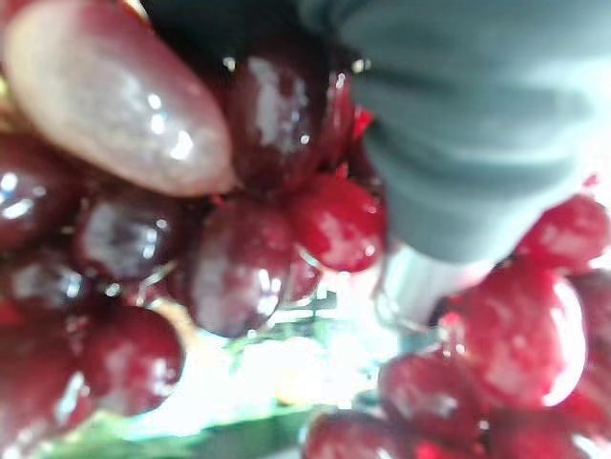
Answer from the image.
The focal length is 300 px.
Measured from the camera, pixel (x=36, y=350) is 7.2 cm away.
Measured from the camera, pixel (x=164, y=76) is 6.1 cm away.
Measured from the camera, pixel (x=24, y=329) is 7.3 cm away.
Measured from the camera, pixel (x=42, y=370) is 7.0 cm away.
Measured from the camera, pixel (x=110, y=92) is 5.7 cm away.
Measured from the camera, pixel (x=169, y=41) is 7.7 cm away.
